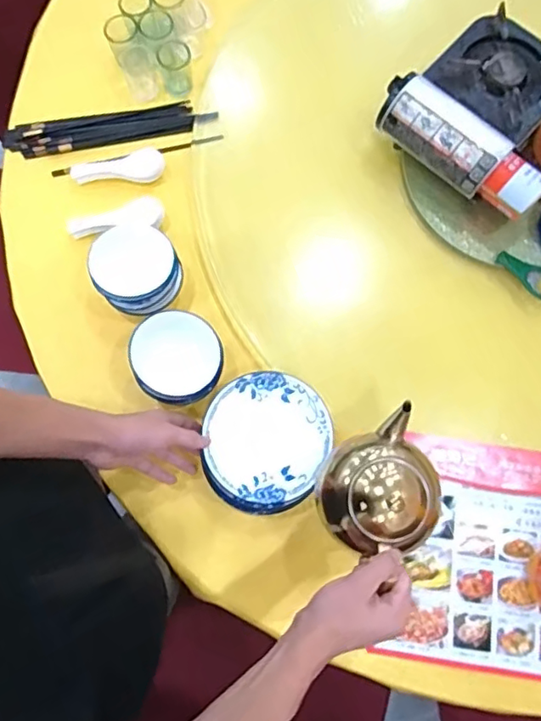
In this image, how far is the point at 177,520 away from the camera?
73.4 cm

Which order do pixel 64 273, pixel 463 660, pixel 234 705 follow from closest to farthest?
pixel 234 705 < pixel 463 660 < pixel 64 273

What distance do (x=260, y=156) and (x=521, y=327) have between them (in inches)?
18.33

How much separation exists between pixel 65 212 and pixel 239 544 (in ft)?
1.781

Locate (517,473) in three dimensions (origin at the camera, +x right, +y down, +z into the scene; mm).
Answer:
(332, 151, 768)

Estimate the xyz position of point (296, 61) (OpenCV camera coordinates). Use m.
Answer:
(0.041, -0.481, 0.904)

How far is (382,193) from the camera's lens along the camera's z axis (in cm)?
86.4

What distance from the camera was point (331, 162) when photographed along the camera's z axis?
872mm

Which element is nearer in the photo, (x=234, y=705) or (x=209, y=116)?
(x=234, y=705)

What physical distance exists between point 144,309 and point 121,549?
30.6 cm

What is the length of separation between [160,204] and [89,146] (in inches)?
6.75

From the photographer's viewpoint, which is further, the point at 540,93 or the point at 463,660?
the point at 540,93

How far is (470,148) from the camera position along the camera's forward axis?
761 mm

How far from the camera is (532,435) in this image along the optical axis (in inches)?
30.78

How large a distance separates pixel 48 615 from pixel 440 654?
1.664 ft

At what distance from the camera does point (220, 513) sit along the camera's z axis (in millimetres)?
745

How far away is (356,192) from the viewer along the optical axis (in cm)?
86.6

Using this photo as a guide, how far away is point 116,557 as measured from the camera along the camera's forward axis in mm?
581

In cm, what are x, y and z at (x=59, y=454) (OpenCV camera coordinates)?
(-21.5, 9.5, 56.1)

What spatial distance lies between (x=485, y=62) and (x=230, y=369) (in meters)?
0.571

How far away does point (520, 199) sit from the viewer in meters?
0.762

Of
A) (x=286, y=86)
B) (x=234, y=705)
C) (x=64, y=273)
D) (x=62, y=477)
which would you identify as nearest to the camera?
(x=234, y=705)

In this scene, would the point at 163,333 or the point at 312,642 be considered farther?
the point at 163,333
